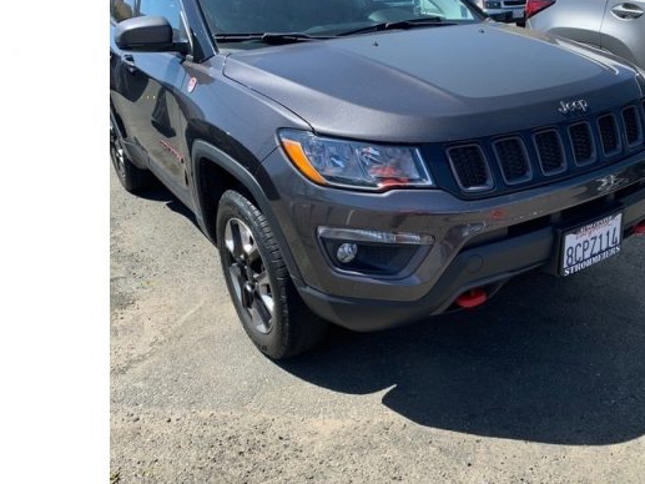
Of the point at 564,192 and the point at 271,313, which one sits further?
the point at 271,313

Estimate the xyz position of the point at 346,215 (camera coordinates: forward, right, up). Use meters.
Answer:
(2.23, 0.08, 0.09)

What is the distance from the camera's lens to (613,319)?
3049 millimetres

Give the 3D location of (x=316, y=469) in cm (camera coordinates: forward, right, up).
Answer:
(243, -2, -82)

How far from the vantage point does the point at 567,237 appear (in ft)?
7.63

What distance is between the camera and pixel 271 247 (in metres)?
2.58

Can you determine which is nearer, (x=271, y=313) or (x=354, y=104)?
(x=354, y=104)

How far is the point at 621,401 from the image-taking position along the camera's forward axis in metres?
2.55

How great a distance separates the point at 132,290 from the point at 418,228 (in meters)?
2.17

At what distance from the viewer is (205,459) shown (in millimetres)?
2563

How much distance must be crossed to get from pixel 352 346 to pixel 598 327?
3.76 ft

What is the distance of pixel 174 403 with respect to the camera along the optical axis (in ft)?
9.47

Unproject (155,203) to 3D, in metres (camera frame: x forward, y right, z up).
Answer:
(5.09, -1.23, 0.28)

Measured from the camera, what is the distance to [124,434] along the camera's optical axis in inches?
108

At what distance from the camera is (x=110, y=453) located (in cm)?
268

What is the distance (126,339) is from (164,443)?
818 mm

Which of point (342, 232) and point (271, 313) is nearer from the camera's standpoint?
point (342, 232)

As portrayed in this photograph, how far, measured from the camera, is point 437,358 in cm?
293

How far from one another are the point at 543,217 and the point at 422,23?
1.45 m

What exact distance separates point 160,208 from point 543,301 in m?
2.90

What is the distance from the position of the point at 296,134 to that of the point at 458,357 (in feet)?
4.16
